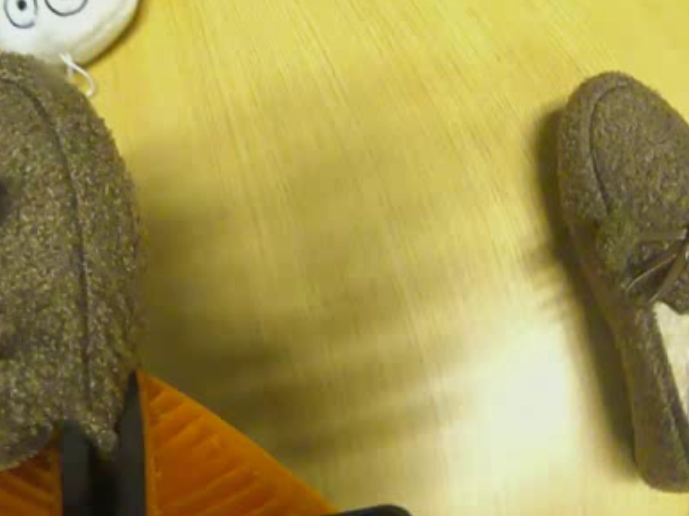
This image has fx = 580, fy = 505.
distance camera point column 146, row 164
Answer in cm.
35.4 cm
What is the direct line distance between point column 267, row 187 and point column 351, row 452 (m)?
0.176 m
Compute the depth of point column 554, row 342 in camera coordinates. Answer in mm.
284 mm
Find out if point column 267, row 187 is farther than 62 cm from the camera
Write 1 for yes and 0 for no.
0
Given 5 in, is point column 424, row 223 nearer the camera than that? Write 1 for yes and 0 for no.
0
